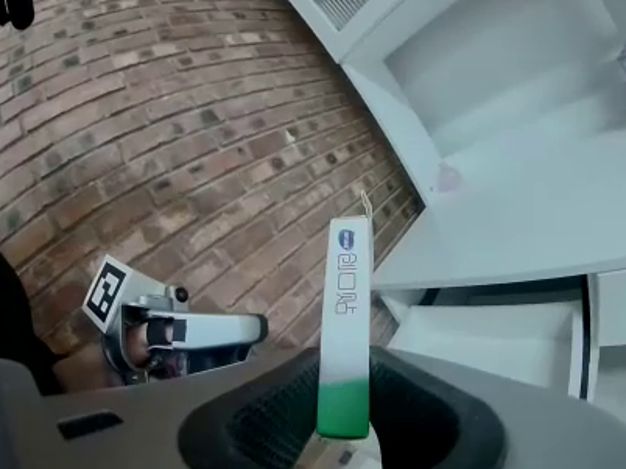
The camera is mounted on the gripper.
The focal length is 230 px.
(1) Can you see whether the box or the open drawer is farther from the camera?
Solution: the open drawer
(2) i wonder if the box is wider than 40 mm
Write 1 for yes and 0 for no.
Solution: 0
(3) Quick check: how far is the box at pixel [348, 318] from the open drawer at pixel [491, 342]?
Solution: 455 mm
